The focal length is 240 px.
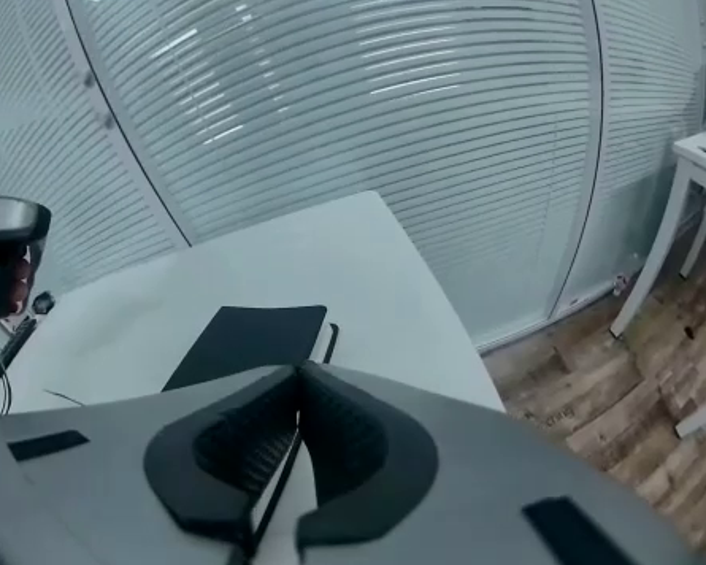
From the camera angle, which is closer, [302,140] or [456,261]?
[302,140]

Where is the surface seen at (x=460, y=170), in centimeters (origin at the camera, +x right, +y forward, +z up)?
(25.9, 51.3, 24.6)

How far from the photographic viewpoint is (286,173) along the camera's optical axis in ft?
1.450

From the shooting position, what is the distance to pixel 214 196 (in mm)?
433

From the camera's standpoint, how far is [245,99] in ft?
1.091

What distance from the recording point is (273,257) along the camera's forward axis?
35.5 cm

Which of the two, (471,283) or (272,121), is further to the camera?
(471,283)

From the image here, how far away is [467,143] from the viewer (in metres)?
0.476

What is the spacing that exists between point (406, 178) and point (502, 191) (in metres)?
0.280

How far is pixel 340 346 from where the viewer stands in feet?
0.752

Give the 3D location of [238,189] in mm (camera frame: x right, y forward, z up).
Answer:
(-237, 438, 194)

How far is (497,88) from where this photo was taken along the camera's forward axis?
0.411 m

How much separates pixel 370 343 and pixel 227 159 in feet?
1.424

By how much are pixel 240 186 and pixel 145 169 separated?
0.222 meters

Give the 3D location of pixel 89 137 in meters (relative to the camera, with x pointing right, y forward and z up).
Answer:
(-0.570, 0.262, 0.306)

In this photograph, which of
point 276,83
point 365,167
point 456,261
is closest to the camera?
point 276,83

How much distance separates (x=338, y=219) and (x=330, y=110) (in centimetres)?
22.1

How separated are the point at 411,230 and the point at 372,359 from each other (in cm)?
42.7

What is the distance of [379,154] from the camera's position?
0.459 meters

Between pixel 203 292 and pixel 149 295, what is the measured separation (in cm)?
15.3

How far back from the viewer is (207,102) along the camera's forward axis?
1.033ft

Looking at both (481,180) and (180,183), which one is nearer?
(180,183)

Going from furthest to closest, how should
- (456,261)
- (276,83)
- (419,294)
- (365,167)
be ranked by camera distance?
(456,261) → (365,167) → (276,83) → (419,294)
